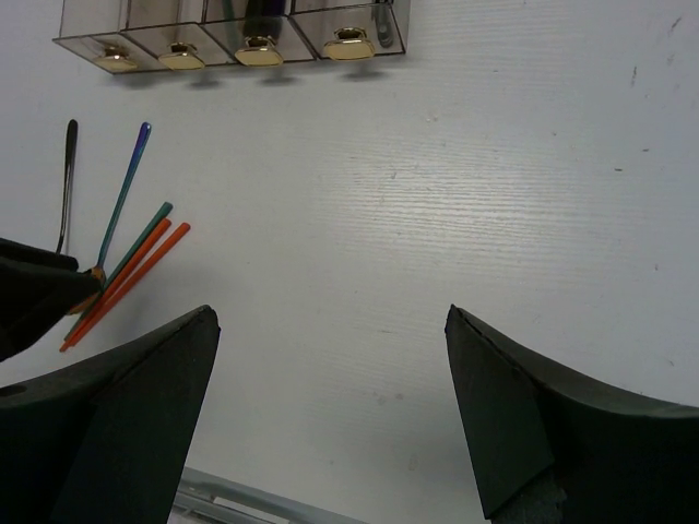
1. What's the spatial distance between the point at (389, 134) and the point at (210, 203)?
Options: 17.9 centimetres | 1.8 centimetres | 3.9 centimetres | 8.3 centimetres
17.9 centimetres
2. between the point at (165, 356) and the point at (239, 128) which is further from camera
Options: the point at (239, 128) | the point at (165, 356)
the point at (239, 128)
3. Is the point at (2, 233) in front of the point at (210, 203), as seen from the camera?
Options: No | Yes
No
4. Judging from the image, how far is the point at (165, 356) from the point at (2, 233)?
Options: 30.0 centimetres | 52.2 centimetres
52.2 centimetres
5. camera to the point at (104, 233) distance pls
Options: 121.5 centimetres | 44.2 centimetres | 73.3 centimetres
44.2 centimetres
6. How far away does the point at (76, 34) sit from the point where this was shot?
Options: 76.7 centimetres | 38.5 centimetres
38.5 centimetres
7. Would the point at (389, 134) be more than 66 centimetres from the camera in this shot?
Options: Yes | No
No
